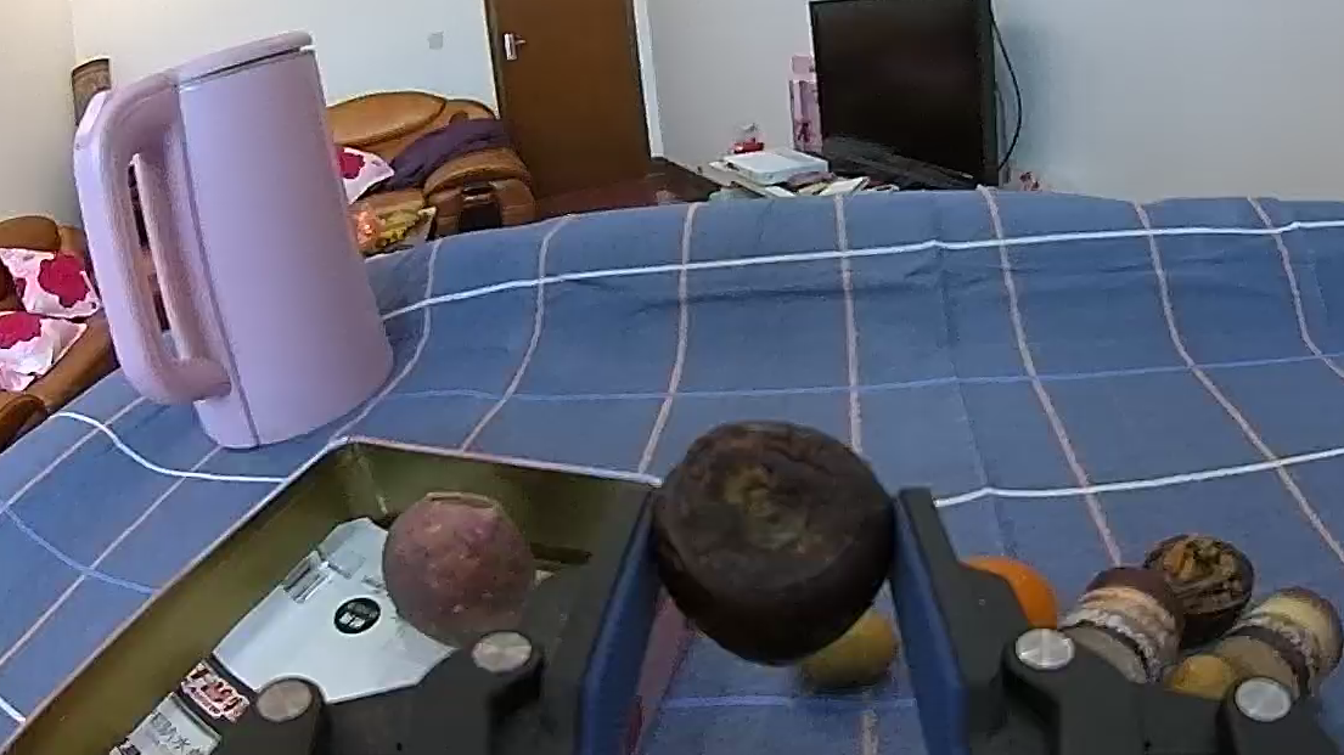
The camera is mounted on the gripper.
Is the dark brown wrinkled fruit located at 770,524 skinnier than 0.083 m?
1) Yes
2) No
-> 1
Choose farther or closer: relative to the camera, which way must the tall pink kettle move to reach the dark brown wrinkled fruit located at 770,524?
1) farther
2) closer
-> 2
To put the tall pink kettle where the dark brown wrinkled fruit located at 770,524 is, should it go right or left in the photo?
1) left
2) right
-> 2
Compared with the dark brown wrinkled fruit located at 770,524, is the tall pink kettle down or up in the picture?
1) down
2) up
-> 2
